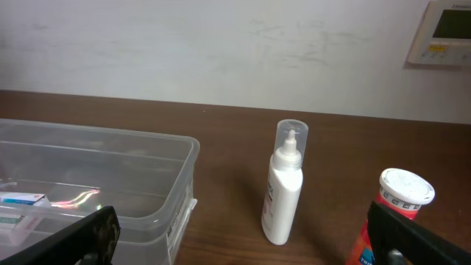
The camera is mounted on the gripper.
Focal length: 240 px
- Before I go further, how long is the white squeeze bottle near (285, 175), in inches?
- About 5.7 inches.
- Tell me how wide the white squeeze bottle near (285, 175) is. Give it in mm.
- About 34 millimetres.
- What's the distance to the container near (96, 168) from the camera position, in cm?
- About 32.4 centimetres.
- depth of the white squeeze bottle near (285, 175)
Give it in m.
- About 0.236 metres.
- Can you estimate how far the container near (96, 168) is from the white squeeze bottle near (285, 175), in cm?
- About 25.5 centimetres.
